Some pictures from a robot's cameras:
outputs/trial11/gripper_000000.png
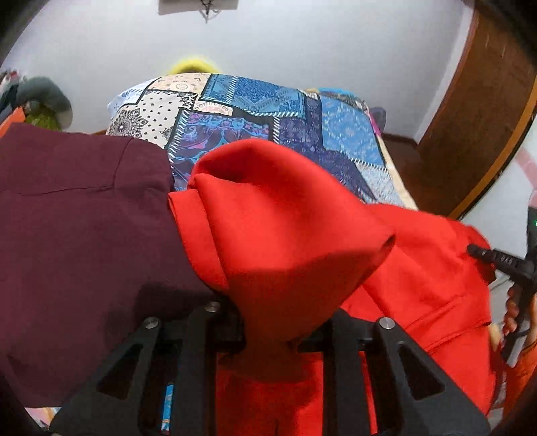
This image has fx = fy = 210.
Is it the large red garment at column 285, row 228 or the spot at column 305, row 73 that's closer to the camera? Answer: The large red garment at column 285, row 228.
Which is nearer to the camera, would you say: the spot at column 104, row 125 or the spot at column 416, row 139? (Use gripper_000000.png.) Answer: The spot at column 104, row 125.
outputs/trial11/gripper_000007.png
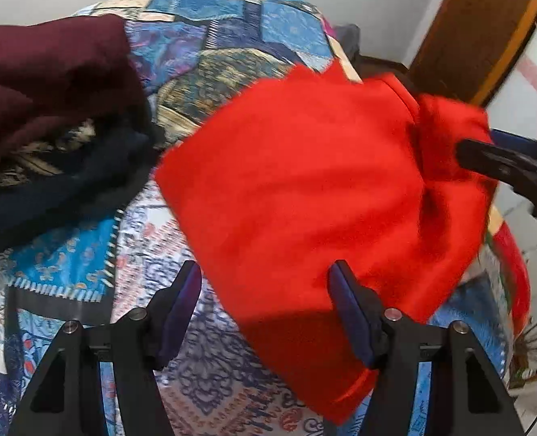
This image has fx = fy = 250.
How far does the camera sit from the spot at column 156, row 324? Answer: 71 mm.
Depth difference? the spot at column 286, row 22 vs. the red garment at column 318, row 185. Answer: 352 mm.
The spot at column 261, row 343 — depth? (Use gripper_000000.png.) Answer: 67 mm.
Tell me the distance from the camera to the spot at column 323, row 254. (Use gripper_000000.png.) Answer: 62 mm.
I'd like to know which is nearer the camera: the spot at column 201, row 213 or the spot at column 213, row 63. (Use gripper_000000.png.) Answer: The spot at column 201, row 213.
